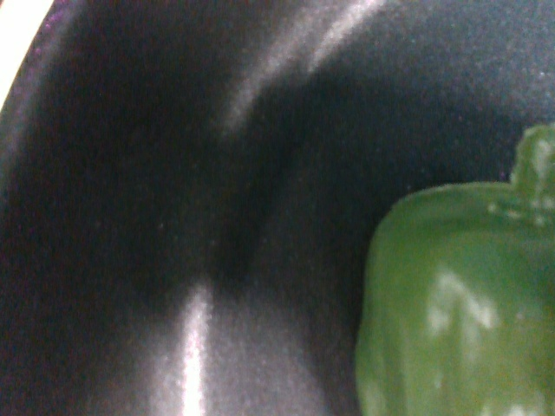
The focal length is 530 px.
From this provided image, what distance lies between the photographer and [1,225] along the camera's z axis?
67 millimetres

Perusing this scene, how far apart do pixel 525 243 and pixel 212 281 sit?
0.06 m

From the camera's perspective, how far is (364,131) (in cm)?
9.7

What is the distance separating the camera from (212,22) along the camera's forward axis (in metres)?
0.08

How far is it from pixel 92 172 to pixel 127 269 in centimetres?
1.8

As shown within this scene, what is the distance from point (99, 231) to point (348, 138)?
0.152 ft

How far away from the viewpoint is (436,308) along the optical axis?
6.2cm

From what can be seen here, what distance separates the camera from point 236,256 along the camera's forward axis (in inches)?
3.82

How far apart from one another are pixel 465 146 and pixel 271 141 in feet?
0.12

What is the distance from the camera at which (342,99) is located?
0.319 feet

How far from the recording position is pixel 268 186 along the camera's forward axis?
0.10 m

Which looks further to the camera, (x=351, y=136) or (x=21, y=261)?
(x=351, y=136)

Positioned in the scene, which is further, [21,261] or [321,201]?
[321,201]

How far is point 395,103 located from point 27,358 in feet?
0.24

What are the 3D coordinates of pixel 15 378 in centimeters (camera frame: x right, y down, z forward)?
(-3.6, 2.3, 7.2)

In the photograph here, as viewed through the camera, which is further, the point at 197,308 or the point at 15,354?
the point at 197,308

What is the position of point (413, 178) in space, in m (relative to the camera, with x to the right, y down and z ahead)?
(0.025, -0.005, 0.097)

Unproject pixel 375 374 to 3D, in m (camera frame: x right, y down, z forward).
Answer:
(0.014, 0.023, 0.075)

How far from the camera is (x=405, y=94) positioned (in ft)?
0.32

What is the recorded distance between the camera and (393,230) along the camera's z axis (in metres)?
0.07
